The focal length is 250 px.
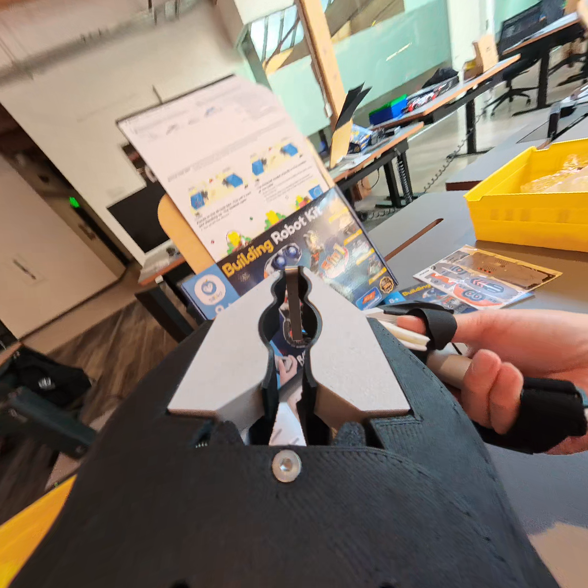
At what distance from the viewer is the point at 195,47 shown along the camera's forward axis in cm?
353.1

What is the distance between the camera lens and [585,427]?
0.398 feet

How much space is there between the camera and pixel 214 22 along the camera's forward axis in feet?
11.604

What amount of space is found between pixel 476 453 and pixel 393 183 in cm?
279.5

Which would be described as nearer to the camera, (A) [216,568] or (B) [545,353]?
(A) [216,568]

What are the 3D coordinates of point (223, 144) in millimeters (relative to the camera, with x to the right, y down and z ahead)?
(-132, -279, 459)

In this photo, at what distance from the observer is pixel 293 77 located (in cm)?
365.6

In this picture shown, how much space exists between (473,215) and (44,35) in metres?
4.969

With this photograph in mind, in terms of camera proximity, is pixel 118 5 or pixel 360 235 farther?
pixel 118 5

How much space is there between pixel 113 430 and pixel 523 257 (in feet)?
1.900

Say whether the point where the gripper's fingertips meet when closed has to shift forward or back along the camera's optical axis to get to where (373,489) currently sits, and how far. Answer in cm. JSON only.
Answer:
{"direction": "back", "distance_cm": 10.6}

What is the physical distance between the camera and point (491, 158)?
0.827 m

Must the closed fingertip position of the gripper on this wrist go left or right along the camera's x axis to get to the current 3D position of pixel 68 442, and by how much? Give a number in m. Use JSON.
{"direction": "left", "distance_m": 0.445}

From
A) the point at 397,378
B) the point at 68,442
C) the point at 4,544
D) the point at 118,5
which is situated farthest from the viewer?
the point at 118,5

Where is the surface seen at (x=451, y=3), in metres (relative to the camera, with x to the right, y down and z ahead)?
(2.766, -5.090, 4.323)

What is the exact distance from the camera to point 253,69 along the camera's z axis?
3.810 meters

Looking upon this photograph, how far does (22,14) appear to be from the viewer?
109.28 inches

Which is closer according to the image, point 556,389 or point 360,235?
point 556,389

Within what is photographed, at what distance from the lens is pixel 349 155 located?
6.750 feet

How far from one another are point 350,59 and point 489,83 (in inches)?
102.91

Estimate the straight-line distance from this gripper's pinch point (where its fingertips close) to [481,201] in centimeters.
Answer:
47.9

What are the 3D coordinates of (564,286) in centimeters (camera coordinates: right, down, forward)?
(38.8, -1.1, 35.3)

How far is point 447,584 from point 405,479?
0.044 ft

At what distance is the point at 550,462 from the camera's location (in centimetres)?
22.5

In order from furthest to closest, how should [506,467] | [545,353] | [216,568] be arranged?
1. [506,467]
2. [545,353]
3. [216,568]

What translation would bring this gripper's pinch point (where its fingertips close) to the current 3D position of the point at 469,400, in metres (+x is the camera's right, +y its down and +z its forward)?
(0.110, 0.081, 0.001)

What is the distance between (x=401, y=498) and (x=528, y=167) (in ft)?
2.410
